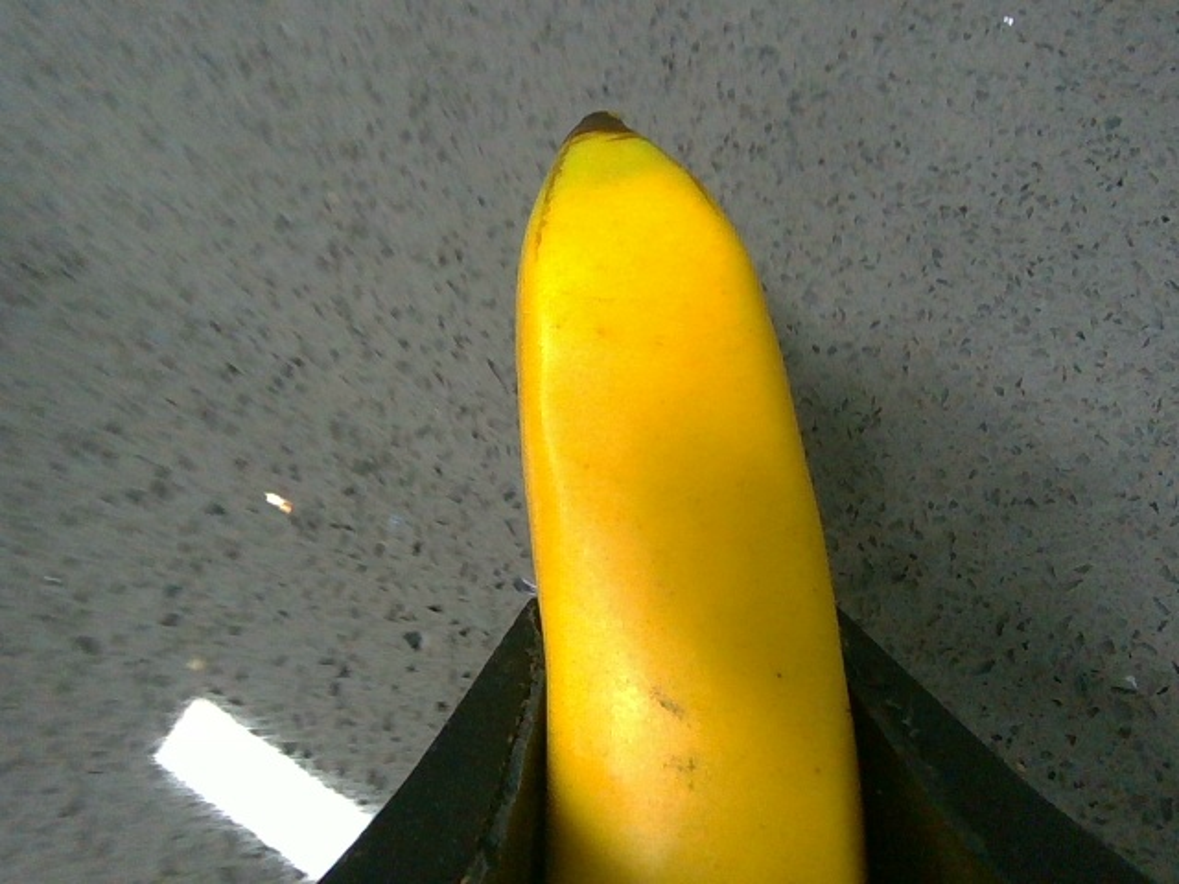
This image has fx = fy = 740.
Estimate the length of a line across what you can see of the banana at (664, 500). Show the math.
Real size ~ 3.1 cm
Edges: (529, 509), (812, 492)
Apparent size = sqrt((812 - 529)**2 + (509 - 492)**2) = 284 px
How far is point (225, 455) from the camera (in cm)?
15.1
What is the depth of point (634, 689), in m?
0.070
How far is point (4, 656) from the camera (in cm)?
14.0
